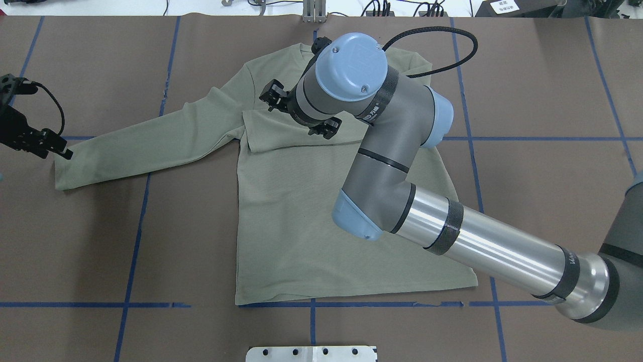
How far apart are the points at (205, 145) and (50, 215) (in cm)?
38.4
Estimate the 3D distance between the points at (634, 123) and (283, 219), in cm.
95.4
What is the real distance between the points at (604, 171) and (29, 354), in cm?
135.6
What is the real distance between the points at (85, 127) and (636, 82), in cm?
148.6
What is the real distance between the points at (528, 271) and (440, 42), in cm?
76.8
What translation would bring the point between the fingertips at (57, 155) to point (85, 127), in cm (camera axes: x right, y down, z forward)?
3.2, -7.3, 5.3
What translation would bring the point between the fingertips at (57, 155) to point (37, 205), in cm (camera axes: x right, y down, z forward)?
-3.2, 12.0, -1.9
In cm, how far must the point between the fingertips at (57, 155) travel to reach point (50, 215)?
14.4
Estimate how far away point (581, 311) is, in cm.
45.8
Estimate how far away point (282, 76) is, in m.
0.963
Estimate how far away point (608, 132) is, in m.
0.911
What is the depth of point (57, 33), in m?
1.016
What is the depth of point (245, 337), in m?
0.733
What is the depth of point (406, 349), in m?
0.730
